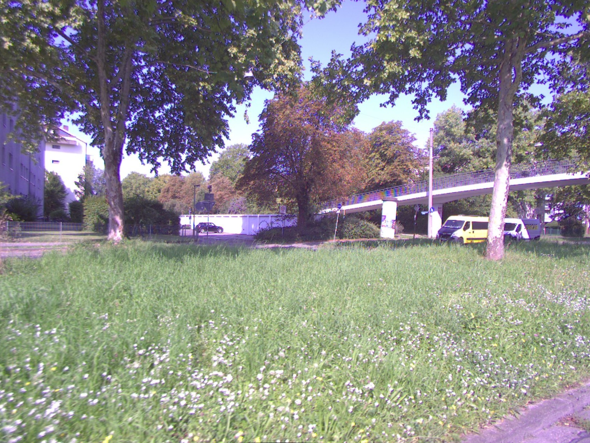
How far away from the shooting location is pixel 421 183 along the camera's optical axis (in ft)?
159

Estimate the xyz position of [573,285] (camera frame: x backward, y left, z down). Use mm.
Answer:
(-6271, -4664, 1035)

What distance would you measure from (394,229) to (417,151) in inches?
499

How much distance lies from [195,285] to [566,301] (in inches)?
207

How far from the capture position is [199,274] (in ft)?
21.8

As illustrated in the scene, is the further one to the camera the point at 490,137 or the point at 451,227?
the point at 451,227

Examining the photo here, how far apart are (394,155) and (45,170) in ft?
199

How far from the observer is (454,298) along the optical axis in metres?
5.08

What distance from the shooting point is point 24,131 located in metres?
19.7

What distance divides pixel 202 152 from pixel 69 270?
19777mm

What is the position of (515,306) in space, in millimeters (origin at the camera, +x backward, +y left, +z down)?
(-4991, -2955, 1093)

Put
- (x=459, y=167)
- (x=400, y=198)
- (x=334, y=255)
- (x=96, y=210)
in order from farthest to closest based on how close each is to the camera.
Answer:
(x=459, y=167)
(x=400, y=198)
(x=96, y=210)
(x=334, y=255)

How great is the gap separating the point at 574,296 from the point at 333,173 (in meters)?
26.3

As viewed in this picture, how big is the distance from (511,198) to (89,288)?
188ft

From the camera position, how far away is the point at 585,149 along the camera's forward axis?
62.0ft

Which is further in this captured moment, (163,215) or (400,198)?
(400,198)

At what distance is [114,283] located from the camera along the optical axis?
4.48 meters

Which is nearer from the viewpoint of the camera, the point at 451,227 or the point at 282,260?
the point at 282,260

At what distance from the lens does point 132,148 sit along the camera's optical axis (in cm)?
2303

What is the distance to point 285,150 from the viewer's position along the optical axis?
2730 centimetres

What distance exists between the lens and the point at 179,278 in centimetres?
596

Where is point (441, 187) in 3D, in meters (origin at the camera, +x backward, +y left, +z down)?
(-39.29, -15.59, -3.45)

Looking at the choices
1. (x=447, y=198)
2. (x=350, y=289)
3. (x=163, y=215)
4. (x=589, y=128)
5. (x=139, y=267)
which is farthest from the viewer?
(x=447, y=198)
